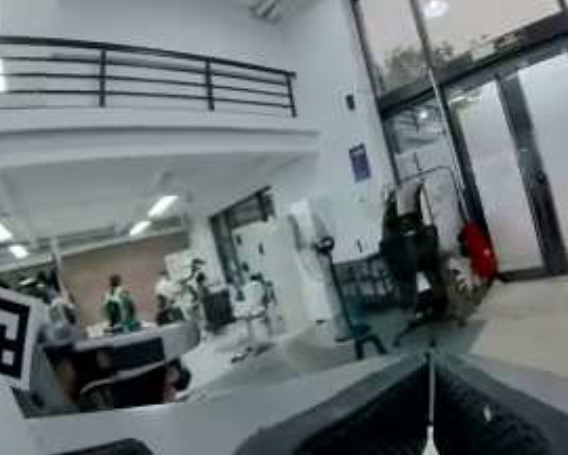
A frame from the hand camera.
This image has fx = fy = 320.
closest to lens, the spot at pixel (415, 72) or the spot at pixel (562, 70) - the spot at pixel (562, 70)
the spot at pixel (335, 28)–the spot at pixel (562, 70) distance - 3.04 m
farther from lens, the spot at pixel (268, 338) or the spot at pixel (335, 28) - the spot at pixel (268, 338)
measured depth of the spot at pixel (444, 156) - 3.26 m
